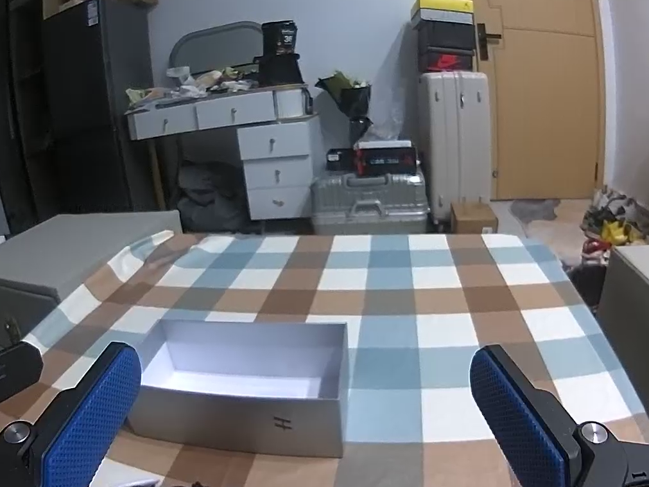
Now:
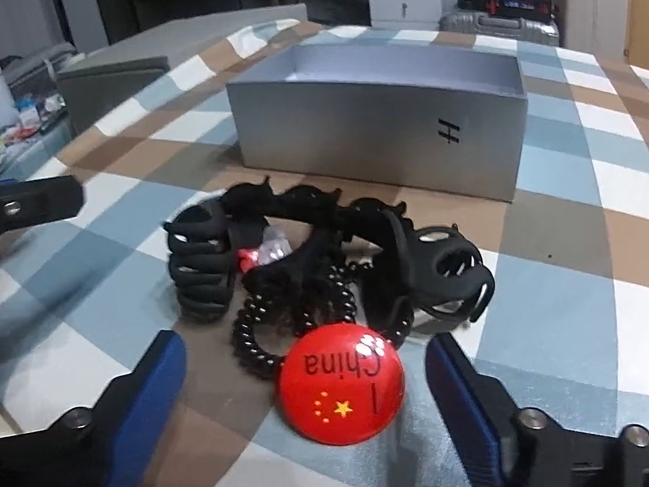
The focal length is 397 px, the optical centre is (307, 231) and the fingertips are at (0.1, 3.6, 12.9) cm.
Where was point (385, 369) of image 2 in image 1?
out of view
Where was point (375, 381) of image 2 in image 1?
out of view
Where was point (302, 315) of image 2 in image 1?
out of view
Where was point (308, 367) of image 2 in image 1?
out of view
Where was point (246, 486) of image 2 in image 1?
out of view
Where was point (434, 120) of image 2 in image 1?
[271, 417]
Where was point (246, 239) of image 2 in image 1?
out of view
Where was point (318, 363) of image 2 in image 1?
out of view
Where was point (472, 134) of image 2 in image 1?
[300, 423]
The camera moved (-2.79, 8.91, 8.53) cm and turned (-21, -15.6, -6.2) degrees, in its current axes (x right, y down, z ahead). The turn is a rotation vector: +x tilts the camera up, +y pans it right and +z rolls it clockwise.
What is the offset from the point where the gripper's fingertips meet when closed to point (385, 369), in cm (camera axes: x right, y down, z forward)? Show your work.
Same point in image 1: out of view, so can't triangulate
Depth by eye ≈ 12.7 cm
Right of the camera ≈ 2.6 cm
Down from the camera ≈ 4.6 cm
Offset = (right, down, depth) − fingertips = (2.6, 4.6, 12.7) − (0.1, 3.6, 12.9) = (2.5, 1.0, -0.2) cm
Between the fingers? maybe
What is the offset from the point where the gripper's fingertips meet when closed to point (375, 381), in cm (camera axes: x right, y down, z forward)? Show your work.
Same point in image 1: out of view, so can't triangulate
Depth by eye ≈ 12.4 cm
Right of the camera ≈ 2.2 cm
Down from the camera ≈ 5.0 cm
Offset = (right, down, depth) − fingertips = (2.2, 5.0, 12.4) − (0.1, 3.6, 12.9) = (2.1, 1.4, -0.5) cm
Between the fingers? maybe
